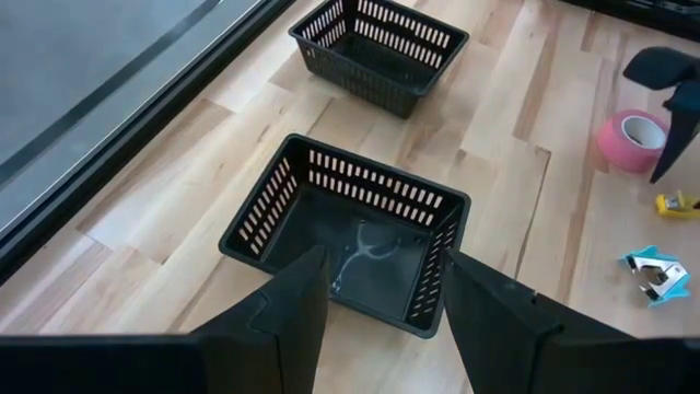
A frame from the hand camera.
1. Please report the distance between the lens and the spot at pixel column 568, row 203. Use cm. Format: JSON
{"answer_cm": 33.4}
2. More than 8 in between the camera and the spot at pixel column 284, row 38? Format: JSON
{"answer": true}
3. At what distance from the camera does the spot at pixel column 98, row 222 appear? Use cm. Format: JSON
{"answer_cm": 30.2}
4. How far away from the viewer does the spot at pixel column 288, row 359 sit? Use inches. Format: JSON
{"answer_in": 2.6}
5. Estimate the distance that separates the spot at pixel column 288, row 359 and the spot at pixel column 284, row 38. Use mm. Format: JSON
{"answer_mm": 434}
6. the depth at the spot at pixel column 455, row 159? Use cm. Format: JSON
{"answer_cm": 35.3}
